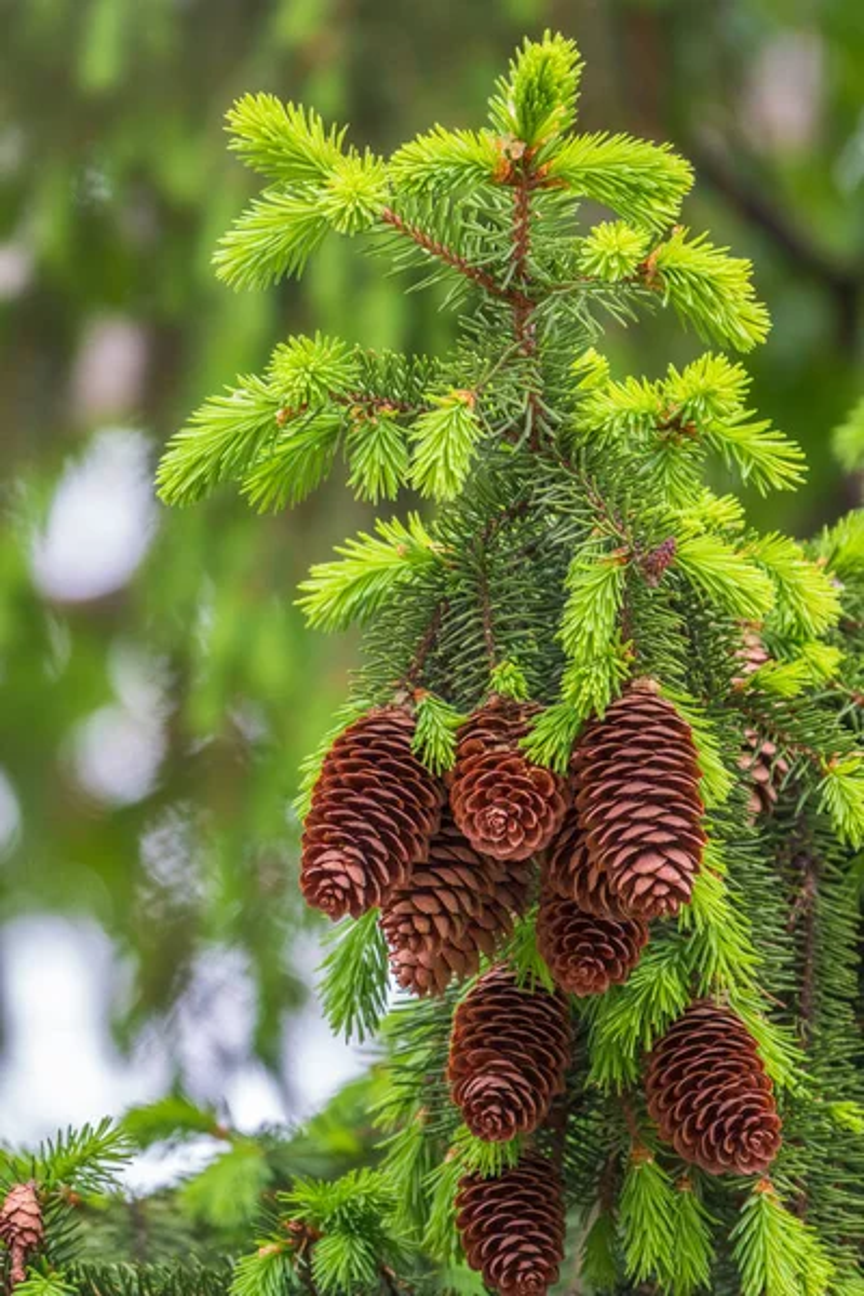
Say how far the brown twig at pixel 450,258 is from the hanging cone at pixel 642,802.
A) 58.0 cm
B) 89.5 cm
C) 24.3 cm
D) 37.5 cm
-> C) 24.3 cm
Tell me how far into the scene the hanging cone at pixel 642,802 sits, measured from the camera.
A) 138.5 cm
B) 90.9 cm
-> B) 90.9 cm
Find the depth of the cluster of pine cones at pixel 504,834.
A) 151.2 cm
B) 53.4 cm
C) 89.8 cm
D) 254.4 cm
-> C) 89.8 cm
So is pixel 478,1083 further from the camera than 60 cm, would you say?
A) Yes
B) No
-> A) Yes
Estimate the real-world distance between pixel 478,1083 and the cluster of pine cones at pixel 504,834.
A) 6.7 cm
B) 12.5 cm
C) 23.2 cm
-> B) 12.5 cm
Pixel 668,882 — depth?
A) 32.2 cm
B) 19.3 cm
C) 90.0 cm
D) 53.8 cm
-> C) 90.0 cm
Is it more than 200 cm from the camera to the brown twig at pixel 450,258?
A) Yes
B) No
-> B) No
